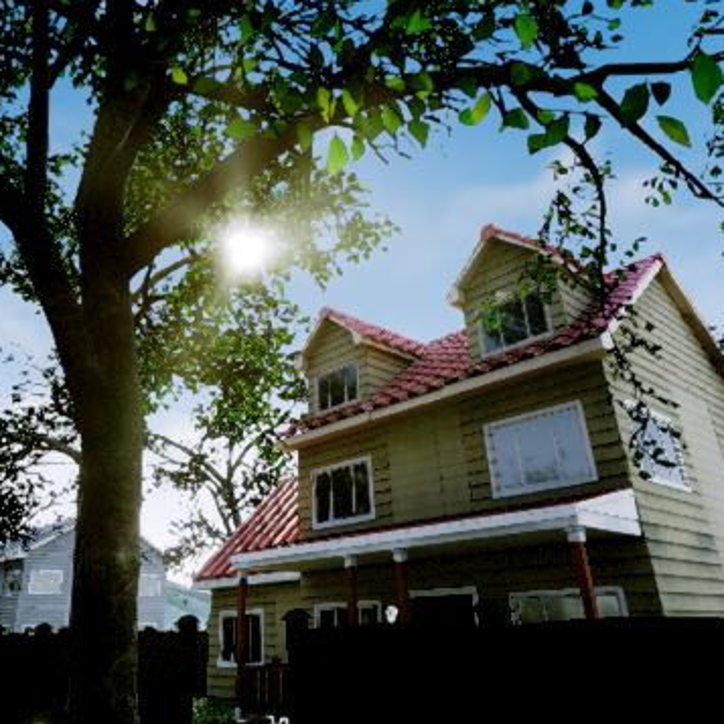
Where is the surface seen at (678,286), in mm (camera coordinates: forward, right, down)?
(15918, 7284, -1829)

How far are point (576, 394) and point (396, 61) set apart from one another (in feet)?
31.8

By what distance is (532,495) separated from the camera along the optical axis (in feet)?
40.1

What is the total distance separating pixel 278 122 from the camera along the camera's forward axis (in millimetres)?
3149

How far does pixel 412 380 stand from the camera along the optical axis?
14.9 metres

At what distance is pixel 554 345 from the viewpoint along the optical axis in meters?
12.5

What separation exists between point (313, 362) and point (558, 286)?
689 centimetres

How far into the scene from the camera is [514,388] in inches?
509

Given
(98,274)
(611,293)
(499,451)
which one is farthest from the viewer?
(611,293)

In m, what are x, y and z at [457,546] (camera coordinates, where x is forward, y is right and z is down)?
(11.53, 1.54, 3.06)

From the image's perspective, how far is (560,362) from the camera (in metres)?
11.9

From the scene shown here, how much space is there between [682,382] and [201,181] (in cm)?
1183

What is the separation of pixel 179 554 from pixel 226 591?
59.9 ft

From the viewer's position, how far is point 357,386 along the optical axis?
1588 centimetres

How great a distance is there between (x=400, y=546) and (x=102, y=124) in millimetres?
8189

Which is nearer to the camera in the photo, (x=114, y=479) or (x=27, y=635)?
(x=114, y=479)

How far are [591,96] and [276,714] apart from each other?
13.1 metres

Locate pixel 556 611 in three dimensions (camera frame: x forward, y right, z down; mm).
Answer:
(11542, 3132, 4052)

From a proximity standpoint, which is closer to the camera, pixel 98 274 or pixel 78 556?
pixel 78 556

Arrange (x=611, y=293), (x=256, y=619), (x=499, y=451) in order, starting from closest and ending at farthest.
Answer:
(x=499, y=451), (x=611, y=293), (x=256, y=619)

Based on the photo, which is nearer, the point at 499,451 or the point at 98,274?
the point at 98,274

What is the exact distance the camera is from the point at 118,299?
618cm

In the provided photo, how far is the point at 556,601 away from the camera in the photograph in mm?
11578
